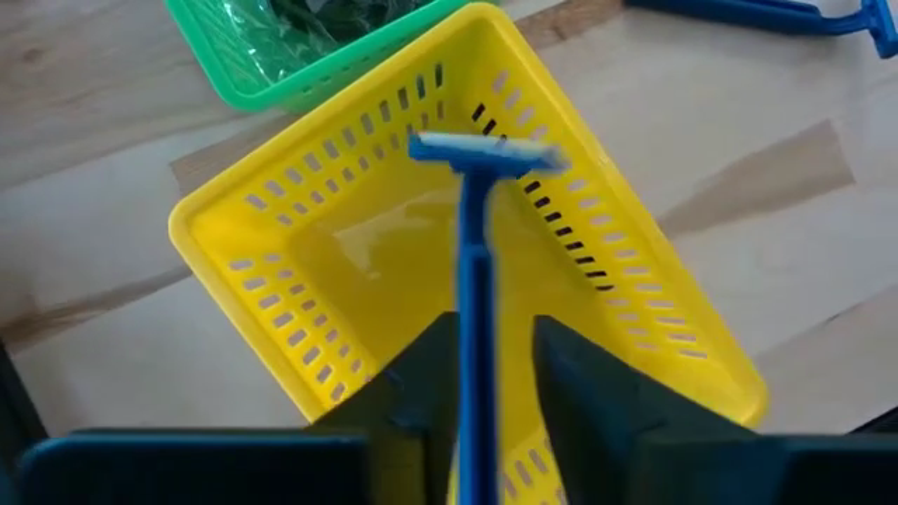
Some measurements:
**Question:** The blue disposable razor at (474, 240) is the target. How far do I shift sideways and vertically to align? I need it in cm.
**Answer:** 0.5 centimetres to the left and 2.3 centimetres up

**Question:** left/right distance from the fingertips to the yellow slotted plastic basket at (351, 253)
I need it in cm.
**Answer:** 5.2 centimetres to the left

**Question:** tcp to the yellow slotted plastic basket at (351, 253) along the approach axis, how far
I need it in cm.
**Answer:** around 7.9 centimetres

